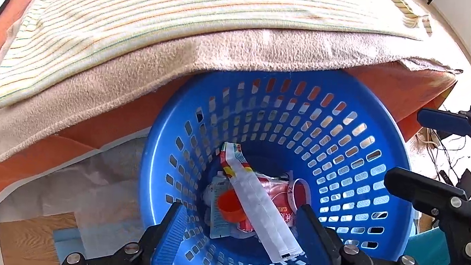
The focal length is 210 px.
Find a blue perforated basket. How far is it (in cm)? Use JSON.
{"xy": [359, 143], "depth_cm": 22.5}
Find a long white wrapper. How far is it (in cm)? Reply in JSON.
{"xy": [263, 208], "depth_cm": 24.9}
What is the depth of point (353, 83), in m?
0.19
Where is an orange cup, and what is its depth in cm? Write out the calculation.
Pixel: (230, 206)
Opposite edges: (222, 192), (237, 223)
Apparent span = √((237 − 222)² + (223 − 192)²) = 34 px
Actual span ≈ 4.7 cm
Distance = focal length × actual span ÷ apparent span = 210 × 4.7 ÷ 34 = 29.0 cm
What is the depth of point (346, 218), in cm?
24.7
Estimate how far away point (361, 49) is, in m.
0.13
